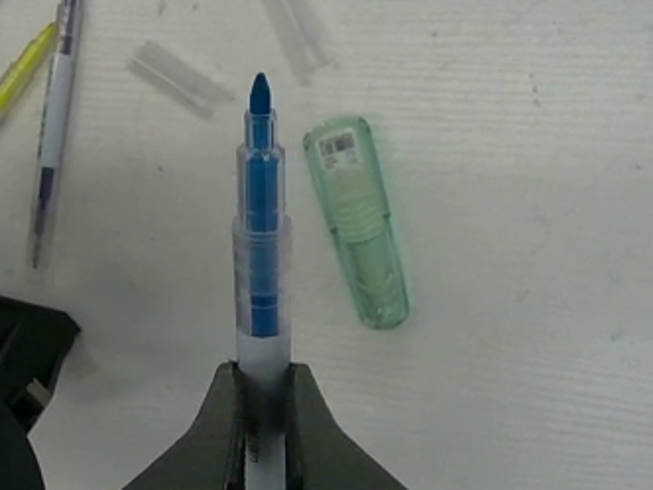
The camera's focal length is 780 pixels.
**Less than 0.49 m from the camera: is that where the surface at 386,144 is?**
yes

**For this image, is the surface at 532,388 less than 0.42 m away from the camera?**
yes

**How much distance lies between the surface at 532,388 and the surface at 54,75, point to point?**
0.238 m

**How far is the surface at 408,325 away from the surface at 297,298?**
0.047 m

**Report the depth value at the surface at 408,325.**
0.318 m

